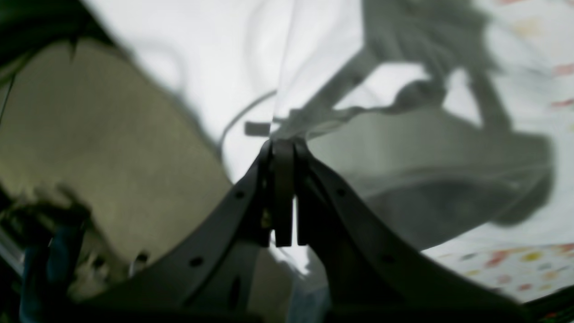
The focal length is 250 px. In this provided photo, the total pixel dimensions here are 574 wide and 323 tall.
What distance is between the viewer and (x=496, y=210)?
19.5cm

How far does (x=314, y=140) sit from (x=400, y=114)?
0.195 feet

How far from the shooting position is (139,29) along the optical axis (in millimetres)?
172

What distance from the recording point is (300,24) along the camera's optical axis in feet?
0.518

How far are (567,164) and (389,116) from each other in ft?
0.445

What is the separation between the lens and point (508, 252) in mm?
225

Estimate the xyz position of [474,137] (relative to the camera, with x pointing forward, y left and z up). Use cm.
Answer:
(16.7, -12.6, 1.6)

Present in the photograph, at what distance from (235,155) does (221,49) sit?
3.30 inches

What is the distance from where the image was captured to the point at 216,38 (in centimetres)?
16.9

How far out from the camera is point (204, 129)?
0.207 metres

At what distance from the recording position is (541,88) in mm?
157

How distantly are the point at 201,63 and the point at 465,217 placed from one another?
230mm

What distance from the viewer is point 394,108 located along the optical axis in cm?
16.3

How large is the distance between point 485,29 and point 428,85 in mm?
46

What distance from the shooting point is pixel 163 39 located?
17.4 cm

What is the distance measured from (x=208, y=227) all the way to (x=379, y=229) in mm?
46

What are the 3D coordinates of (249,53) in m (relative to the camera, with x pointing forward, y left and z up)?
(0.172, 0.026, 0.074)

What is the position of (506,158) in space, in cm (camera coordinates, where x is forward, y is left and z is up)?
(18.1, -16.1, 0.2)
